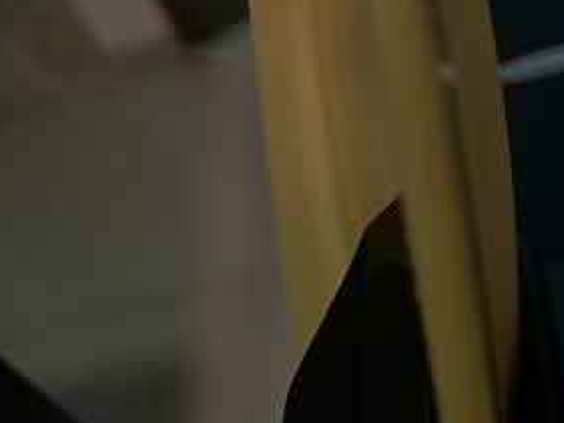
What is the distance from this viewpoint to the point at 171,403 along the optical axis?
96.1 cm

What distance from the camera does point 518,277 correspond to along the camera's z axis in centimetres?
7.8

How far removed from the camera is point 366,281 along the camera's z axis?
78 mm

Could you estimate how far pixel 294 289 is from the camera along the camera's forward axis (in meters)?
0.195

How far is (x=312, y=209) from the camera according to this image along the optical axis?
18.6 centimetres

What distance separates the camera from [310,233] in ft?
0.618

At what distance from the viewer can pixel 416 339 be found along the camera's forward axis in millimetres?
72

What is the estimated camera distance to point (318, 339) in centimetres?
7.8

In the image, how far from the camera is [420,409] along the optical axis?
0.068 metres
